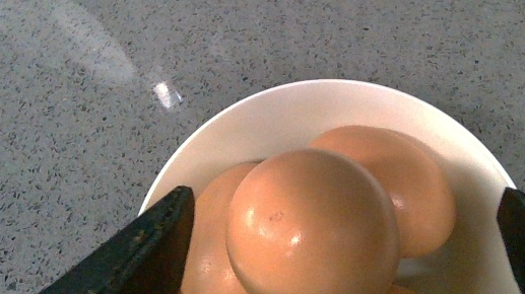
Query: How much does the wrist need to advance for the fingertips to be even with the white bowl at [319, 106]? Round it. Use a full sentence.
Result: Along where the gripper points, the separation between its tips and the white bowl at [319, 106] is 5 cm.
